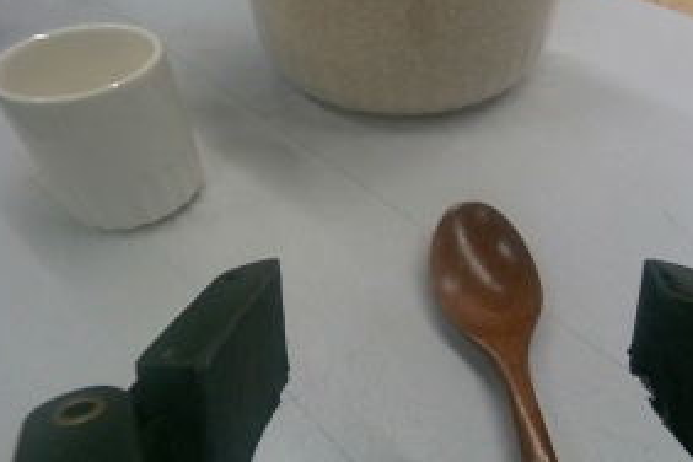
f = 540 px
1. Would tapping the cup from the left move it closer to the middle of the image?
Yes.
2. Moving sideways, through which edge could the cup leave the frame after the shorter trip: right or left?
Left.
